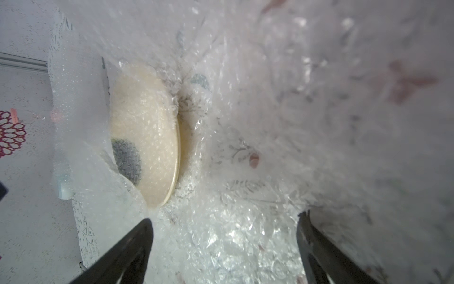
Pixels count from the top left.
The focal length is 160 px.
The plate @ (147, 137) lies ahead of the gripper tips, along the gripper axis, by 0.109 m.
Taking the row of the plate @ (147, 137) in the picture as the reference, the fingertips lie below it.
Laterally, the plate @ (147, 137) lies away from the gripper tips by 0.096 m to the left.
